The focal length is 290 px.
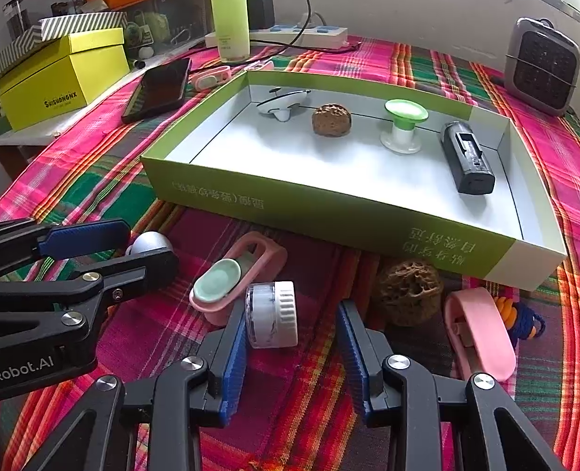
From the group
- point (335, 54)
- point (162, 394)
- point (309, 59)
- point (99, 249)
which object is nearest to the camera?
point (162, 394)

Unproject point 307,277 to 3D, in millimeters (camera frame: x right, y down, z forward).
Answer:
(9, 20, 140)

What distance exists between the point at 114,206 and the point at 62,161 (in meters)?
0.15

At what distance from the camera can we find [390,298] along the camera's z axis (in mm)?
110

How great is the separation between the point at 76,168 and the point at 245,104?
17.9 centimetres

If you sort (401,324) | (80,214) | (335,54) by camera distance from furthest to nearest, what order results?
(335,54) → (80,214) → (401,324)

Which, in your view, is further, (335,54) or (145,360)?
(335,54)

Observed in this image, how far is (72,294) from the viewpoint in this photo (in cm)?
7.7

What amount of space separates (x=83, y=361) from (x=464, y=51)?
69.8 centimetres

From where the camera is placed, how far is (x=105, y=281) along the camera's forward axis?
96mm

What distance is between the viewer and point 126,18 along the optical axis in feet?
1.23

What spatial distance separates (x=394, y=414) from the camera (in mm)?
64

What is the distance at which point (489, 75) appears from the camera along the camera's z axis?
34.3 cm

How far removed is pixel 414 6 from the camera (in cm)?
40.7

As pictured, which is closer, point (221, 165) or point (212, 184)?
point (212, 184)

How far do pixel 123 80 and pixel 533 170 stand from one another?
565 mm

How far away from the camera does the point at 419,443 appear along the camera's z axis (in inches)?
1.87

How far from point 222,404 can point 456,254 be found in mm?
116

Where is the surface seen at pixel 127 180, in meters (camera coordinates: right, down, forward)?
(-0.128, -0.043, 0.200)

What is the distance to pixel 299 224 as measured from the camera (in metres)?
0.15

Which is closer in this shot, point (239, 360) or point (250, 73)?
point (239, 360)

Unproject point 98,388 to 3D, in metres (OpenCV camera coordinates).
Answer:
(-0.053, 0.042, 0.059)

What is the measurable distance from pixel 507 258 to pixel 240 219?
14.2 cm
